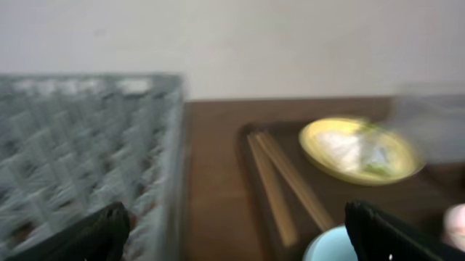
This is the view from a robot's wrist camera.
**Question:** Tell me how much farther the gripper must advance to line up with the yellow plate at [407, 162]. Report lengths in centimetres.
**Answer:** 24.6 centimetres.

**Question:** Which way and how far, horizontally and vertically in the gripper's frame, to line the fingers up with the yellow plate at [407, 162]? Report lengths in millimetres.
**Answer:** Right: 280 millimetres, down: 138 millimetres.

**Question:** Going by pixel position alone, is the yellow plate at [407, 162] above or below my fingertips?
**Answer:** Above.

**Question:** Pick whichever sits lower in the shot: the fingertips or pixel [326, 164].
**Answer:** The fingertips.

